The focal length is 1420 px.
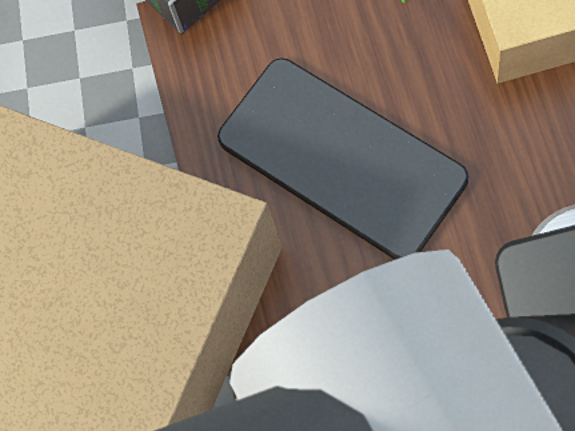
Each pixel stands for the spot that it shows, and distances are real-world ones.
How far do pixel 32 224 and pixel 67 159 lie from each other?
1.82 inches

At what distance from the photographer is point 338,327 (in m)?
0.36

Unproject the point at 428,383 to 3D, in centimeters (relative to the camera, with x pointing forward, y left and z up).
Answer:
(35.0, -3.4, -4.1)

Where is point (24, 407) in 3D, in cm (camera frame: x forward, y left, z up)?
(82.8, 15.3, -11.2)

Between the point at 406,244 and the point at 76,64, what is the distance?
26.9 cm

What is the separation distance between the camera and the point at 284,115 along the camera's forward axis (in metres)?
0.96

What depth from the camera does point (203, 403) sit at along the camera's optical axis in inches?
34.61

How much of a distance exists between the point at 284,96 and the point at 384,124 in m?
0.07

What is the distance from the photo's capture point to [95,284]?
84.8cm

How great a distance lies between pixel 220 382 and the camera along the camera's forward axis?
2.966ft

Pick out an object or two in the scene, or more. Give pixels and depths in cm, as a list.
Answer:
- phone (343, 159): 94.5 cm

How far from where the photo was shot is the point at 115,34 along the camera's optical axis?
39.55 inches

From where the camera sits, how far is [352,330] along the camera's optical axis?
356 millimetres

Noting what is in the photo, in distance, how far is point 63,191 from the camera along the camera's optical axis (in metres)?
0.87
